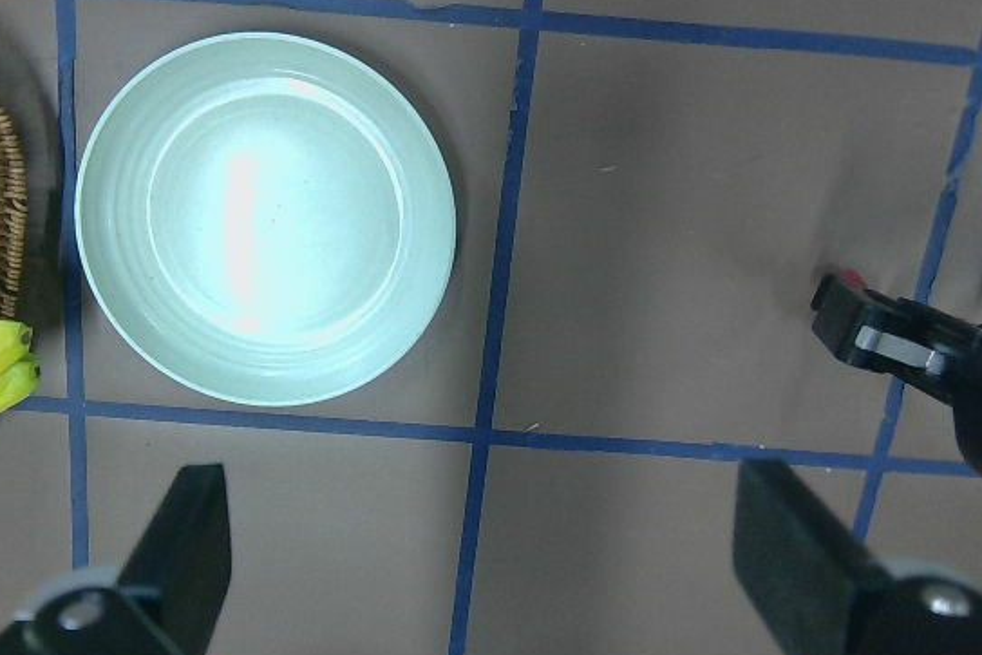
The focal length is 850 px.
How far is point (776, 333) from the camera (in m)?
0.482
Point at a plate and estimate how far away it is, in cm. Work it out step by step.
Location: (266, 221)
Edge pixels: (76, 218), (454, 218)
Size in pixels = 454 - 76 = 378 px
Physical size: about 19.6 cm
Distance = focal length * physical size / size in pixels = 850 * 19.6 / 378 = 44.1 cm
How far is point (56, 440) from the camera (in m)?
0.501
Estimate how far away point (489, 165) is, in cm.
45.5
